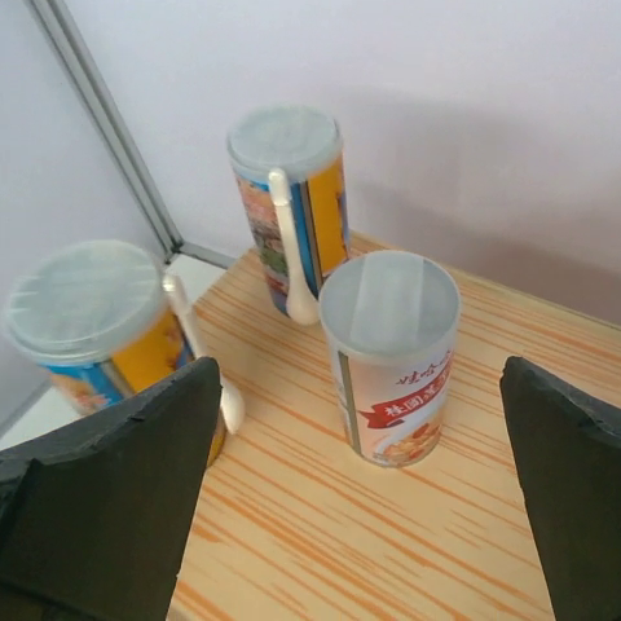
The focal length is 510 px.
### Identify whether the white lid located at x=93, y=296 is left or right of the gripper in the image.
Left

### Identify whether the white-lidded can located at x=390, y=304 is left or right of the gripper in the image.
Right

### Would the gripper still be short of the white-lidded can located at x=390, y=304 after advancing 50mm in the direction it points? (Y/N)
Y

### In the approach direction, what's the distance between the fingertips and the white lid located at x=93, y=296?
Roughly 2.3in

